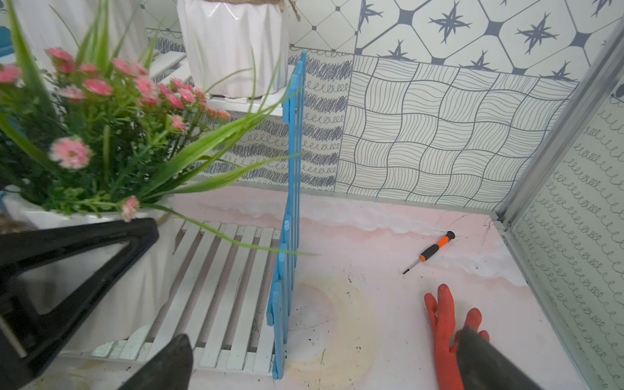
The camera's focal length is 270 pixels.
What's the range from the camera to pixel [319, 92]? 0.487 m
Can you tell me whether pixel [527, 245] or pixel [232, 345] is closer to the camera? Pixel [232, 345]
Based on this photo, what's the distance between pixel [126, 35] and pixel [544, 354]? 0.611 m
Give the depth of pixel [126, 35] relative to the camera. 0.240 m
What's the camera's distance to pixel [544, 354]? 0.371 m
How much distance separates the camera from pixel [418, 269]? 0.461 m
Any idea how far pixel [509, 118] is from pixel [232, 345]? 0.575 m
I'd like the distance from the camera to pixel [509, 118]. 0.488 m
